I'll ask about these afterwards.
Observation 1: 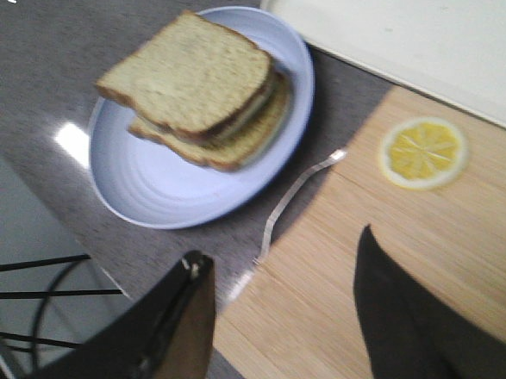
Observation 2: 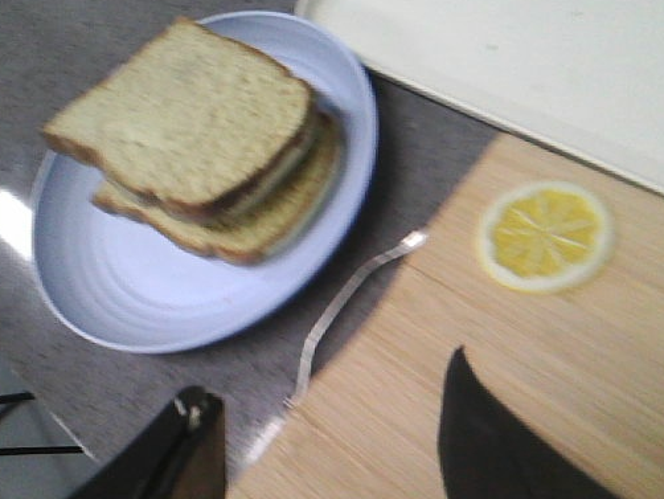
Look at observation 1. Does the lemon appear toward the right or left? Right.
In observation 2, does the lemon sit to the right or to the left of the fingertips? Right.
